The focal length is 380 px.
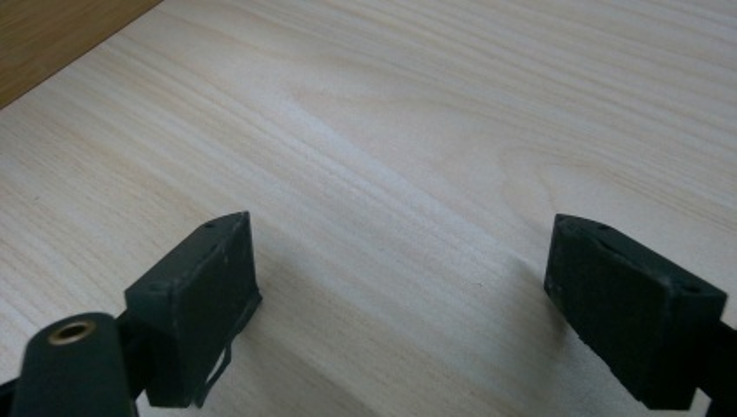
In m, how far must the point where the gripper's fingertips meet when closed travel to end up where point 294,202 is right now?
0.03

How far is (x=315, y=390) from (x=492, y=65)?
13.0 cm

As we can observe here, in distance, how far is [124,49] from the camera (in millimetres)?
149

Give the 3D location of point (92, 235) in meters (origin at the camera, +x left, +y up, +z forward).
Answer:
(0.080, -0.008, 0.110)

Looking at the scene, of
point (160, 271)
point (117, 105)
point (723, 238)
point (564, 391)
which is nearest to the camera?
point (160, 271)

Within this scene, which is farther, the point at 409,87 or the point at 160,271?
the point at 409,87

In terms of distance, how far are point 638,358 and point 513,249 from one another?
0.153ft

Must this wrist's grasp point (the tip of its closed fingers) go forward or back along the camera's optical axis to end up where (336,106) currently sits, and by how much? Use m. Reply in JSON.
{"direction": "forward", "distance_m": 0.023}

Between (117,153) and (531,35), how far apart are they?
0.16 m

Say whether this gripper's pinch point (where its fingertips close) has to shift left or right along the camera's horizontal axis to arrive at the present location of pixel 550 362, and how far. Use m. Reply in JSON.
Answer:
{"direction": "right", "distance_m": 0.037}

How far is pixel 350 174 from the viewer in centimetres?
12.1

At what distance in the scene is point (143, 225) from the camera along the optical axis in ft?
0.37

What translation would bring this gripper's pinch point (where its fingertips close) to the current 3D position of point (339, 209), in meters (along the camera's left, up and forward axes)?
(0.017, 0.008, 0.003)

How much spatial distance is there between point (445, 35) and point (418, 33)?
1.1 cm

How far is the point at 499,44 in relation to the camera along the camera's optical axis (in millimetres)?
153

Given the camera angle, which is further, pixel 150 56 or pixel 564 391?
pixel 150 56

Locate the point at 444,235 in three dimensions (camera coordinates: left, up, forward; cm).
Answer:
(-2.3, -0.8, 11.1)

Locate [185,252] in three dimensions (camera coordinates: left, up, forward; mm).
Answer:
(34, -8, 70)

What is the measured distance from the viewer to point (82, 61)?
5.71 inches

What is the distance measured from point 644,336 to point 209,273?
0.08 m

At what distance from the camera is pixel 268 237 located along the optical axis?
0.362 ft

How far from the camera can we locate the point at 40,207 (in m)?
0.11

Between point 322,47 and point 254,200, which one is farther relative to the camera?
point 322,47

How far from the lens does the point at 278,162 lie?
0.12 meters

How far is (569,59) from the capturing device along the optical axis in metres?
0.15

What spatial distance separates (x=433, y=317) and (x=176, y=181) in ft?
0.29

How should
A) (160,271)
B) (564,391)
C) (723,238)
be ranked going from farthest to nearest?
1. (723,238)
2. (564,391)
3. (160,271)
